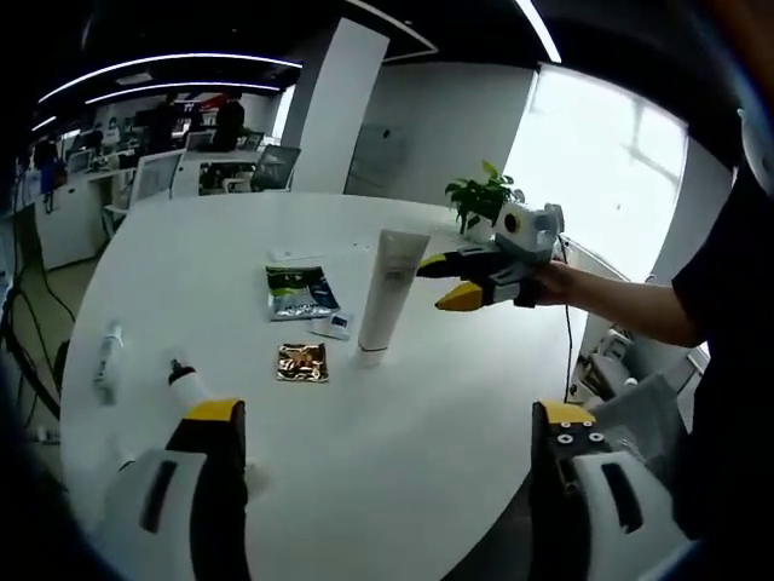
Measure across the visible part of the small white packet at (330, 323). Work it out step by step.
Physical size: about 6.2 cm
Edge pixels: (310, 320), (349, 327)
Size in pixels = sqrt((349 - 310)^2 + (327 - 320)^2) = 40 px
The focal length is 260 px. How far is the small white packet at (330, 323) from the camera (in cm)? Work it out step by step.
Distance = focal length * physical size / size in pixels = 260 * 6.2 / 40 = 40.3 cm
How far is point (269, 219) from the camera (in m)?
0.68
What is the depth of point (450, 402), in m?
0.31
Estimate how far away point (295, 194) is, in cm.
98.5
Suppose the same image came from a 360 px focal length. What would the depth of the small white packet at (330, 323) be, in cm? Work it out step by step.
Distance = focal length * physical size / size in pixels = 360 * 6.2 / 40 = 55.8 cm
